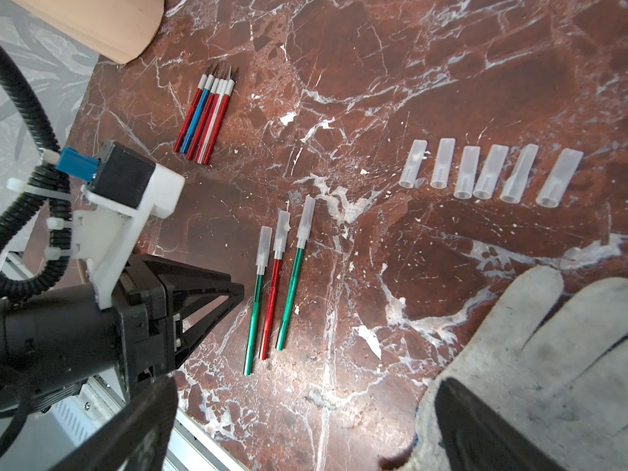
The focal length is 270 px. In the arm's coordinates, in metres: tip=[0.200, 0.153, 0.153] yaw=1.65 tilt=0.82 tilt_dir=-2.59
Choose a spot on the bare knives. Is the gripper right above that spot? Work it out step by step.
Bare knives: pixel (207, 110)
Going straight down, the gripper lands at: (381, 343)
Gap right in the image ≈ -0.221 m
Gap up in the image ≈ 0.276 m
Image right, in the arm's axes = (cos(yaw), sin(yaw)) = (cos(1.65), sin(1.65)) = (-0.079, 0.997)
Image up, in the arm's axes = (-sin(yaw), cos(yaw)) = (-0.997, -0.079)
Move = gap right × image right + gap up × image up = -0.221 × (-0.079, 0.997) + 0.276 × (-0.997, -0.079) = (-0.258, -0.242) m
New position = tip + move = (0.200, 0.153) + (-0.258, -0.242) = (-0.058, -0.089) m
Length of the move = √((-0.258)² + (-0.242)²) = 0.354 m
Lined up (within 0.02 m)? 0.354 ≥ 0.02, so no
